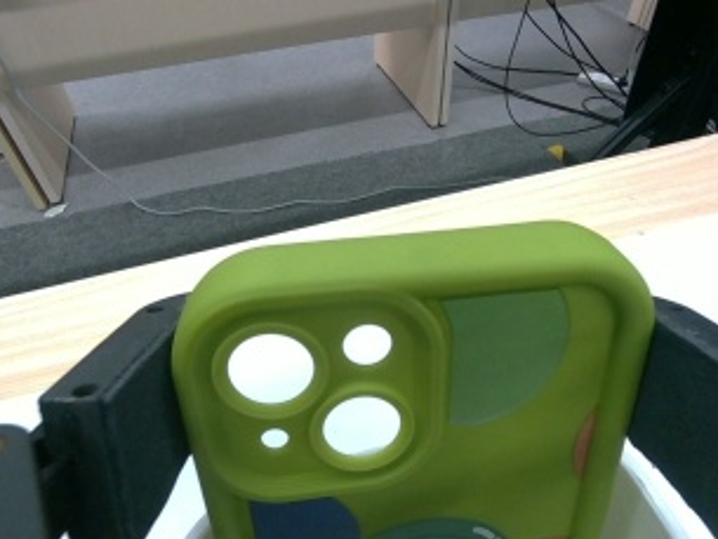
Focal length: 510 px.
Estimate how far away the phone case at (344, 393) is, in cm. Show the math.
Actual size: about 7.6 cm
Edges: (177, 393), (634, 393)
Size in the image = 634 - 177 = 457 px
Distance from the camera = focal length * actual size / size in the image = 510 * 7.6 / 457 = 8.5 cm
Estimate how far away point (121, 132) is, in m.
1.795
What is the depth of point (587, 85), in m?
1.824
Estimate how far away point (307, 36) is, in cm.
140.2
